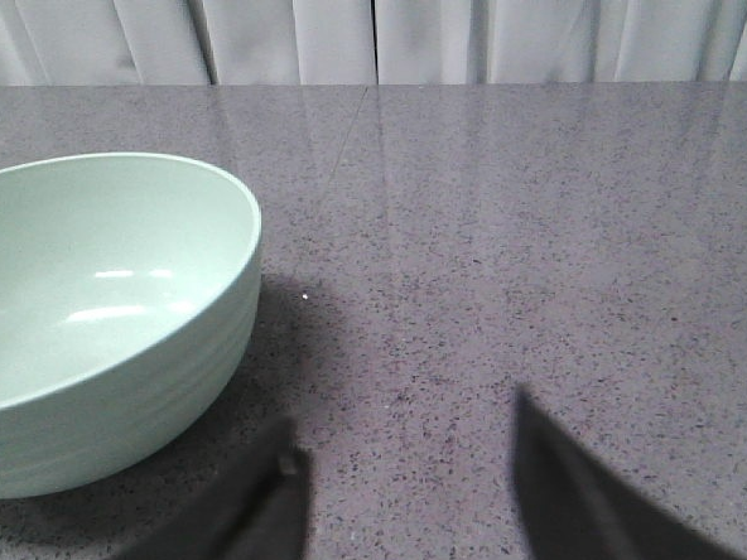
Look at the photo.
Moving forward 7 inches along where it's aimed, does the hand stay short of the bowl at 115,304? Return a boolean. true
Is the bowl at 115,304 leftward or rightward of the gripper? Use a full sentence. Aligning the TCP with the bowl at 115,304 requires a shift to the left.
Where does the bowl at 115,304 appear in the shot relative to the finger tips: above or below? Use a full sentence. The bowl at 115,304 appears above the finger tips in the shot.
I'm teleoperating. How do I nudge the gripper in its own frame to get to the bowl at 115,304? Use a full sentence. Go 6.6 inches to the left, 2.6 inches down and 9.5 inches forward.
